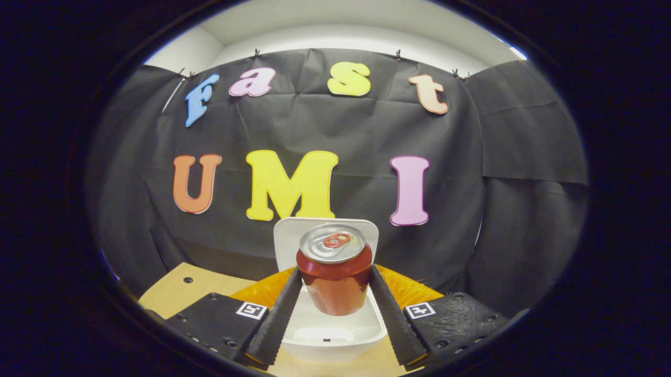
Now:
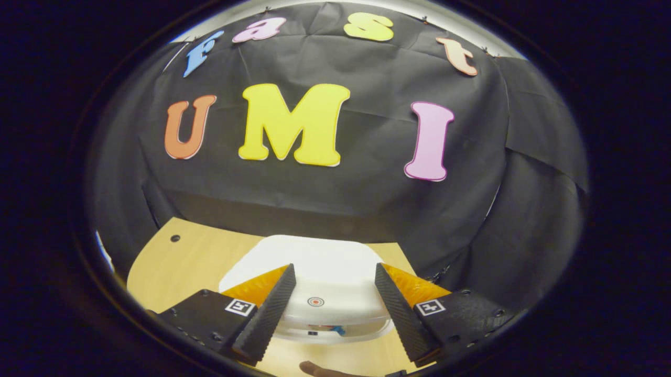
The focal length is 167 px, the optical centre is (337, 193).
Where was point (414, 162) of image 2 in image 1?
[398, 212]
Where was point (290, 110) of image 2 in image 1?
[289, 177]
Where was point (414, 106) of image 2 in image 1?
[393, 161]
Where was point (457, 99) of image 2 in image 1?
[431, 144]
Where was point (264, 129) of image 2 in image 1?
[268, 193]
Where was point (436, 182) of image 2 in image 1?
[420, 225]
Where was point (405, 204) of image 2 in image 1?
[396, 247]
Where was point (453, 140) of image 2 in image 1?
[432, 182]
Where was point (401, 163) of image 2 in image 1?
[387, 214]
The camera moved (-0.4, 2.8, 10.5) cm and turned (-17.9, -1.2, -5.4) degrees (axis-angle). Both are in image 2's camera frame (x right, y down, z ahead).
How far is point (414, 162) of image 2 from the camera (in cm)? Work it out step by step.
Match in image 1: (398, 212)
Lens distortion: too large to triangulate
Estimated depth ≈ 51.2 cm
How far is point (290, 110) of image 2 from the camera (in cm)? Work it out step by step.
Match in image 1: (289, 177)
Lens distortion: too large to triangulate
Estimated depth ≈ 45.4 cm
